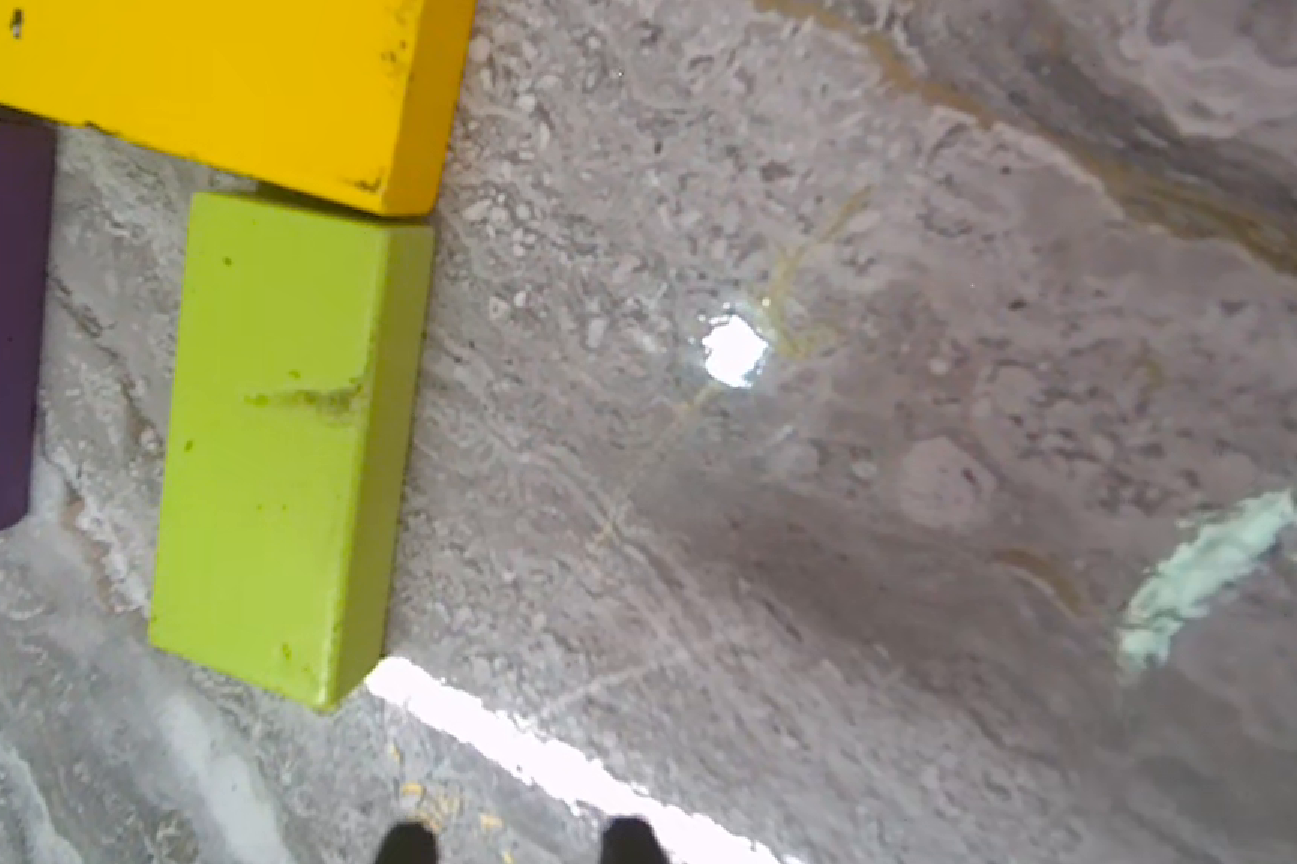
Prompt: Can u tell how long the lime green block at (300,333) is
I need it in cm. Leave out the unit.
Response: 6.0

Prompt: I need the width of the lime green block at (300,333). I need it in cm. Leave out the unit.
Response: 3.2

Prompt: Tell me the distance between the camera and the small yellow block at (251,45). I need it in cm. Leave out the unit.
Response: 12.8

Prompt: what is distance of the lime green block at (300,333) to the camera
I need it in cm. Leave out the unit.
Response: 12.9

